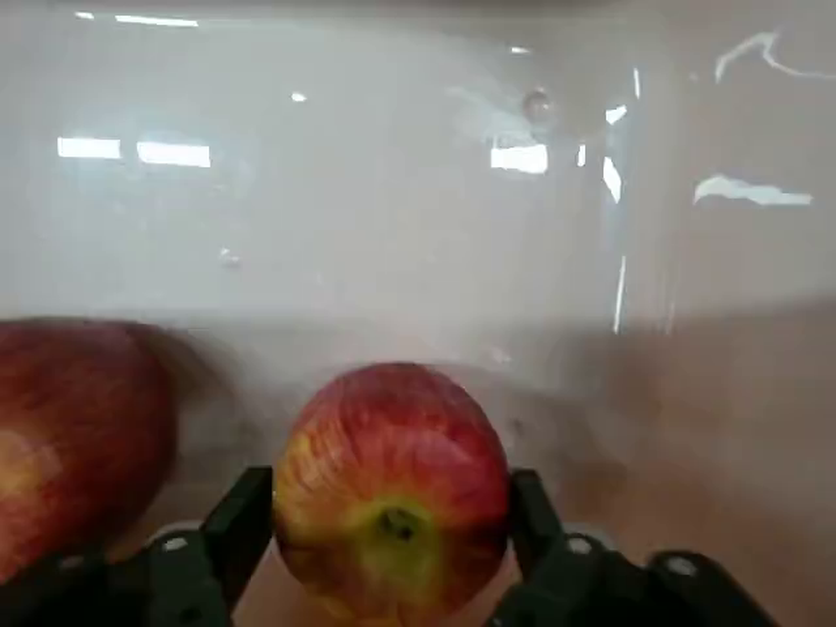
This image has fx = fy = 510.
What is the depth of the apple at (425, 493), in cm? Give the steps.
Physical size ≈ 5.9 cm
Opposite edges: (274, 493), (507, 493)
Size in the image = 507 − 274 = 233 px
Depth = focal length × physical size / size in the image = 510 × 5.9 / 233 = 12.9 cm
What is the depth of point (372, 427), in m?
0.125
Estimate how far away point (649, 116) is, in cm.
16.9
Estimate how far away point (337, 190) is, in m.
0.171
